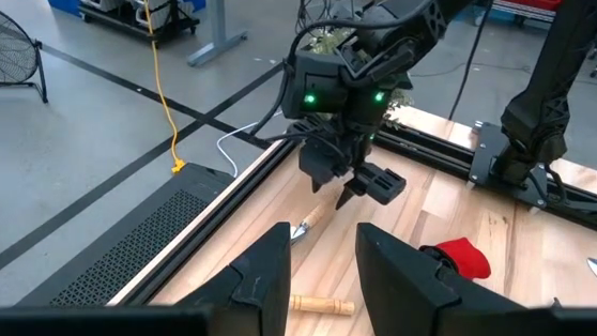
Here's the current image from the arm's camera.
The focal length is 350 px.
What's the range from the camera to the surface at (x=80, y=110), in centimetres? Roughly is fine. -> about 211 centimetres
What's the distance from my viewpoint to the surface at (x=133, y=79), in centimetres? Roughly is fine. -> about 242 centimetres
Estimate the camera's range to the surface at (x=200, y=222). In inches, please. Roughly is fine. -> about 19 inches
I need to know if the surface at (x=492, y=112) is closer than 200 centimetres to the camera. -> no
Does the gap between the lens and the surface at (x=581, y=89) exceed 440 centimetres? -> no
